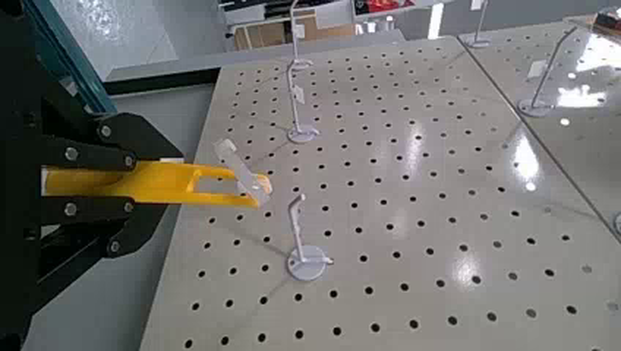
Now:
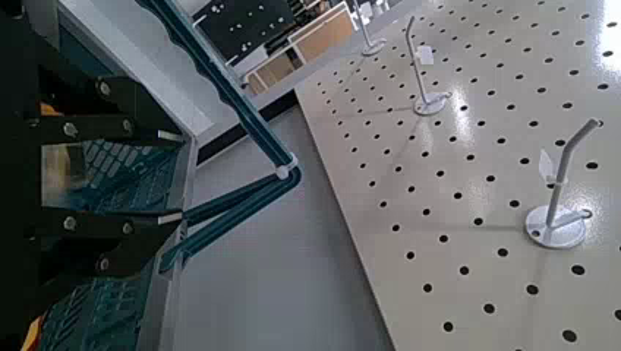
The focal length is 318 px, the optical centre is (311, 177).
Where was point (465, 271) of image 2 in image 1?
[233, 271]
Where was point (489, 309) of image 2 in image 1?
[229, 303]
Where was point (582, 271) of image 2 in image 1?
[299, 298]
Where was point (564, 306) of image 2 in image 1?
[273, 318]
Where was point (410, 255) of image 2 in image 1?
[207, 245]
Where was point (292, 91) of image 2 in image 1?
[218, 69]
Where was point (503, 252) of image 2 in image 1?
[265, 268]
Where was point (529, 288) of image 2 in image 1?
[262, 299]
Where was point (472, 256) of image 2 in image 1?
[244, 262]
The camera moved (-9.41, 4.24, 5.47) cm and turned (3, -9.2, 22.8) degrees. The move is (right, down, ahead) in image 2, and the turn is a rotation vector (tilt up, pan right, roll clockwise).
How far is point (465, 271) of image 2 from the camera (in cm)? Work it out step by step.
Same point in image 1: (233, 271)
Lens distortion: small
Corrected for the turn = (233, 271) rotated by (-3, 9.2, -22.8) degrees = (329, 300)
Disparity in x = 329 - 465 = -136 px
Pixels from centre = 329 - 311 = 18 px
Depth = (focal length * move right - pixels from centre * move ahead) / disparity = (318 * (-9.41) - 18 * 5.47) / (-136) = (-2992.38 - 98.46) / (-136) = -3090.84 / (-136) = 22.7 cm
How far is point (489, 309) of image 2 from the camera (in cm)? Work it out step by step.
Same point in image 1: (229, 303)
Lens distortion: small
Corrected for the turn = (229, 303) rotated by (-3, 9.2, -22.8) degrees = (337, 333)
Disparity in x = 337 - 489 = -152 px
Pixels from centre = 337 - 311 = 26 px
Depth = (focal length * move right - pixels from centre * move ahead) / disparity = (318 * (-9.41) - 26 * 5.47) / (-152) = (-2992.38 - 142.22) / (-152) = -3134.6 / (-152) = 20.6 cm
